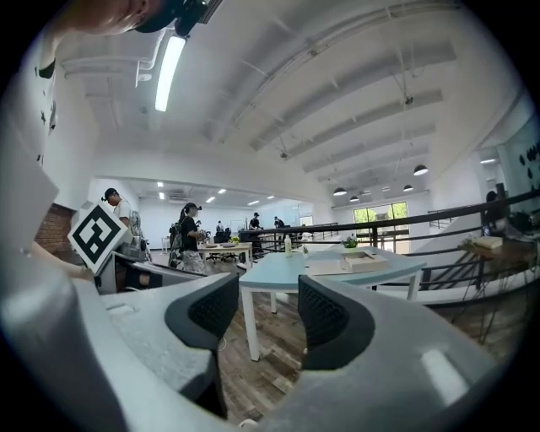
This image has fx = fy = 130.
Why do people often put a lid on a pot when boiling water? To trap heat so it boils faster
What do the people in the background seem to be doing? They seem to be standing and working around tables in a large open room.
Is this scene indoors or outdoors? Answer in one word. Indoors
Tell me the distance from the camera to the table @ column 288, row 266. It's 0.97 m away.
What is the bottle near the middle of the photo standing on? The bottle is standing on the light blue table.
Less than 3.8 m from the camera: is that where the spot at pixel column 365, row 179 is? nope
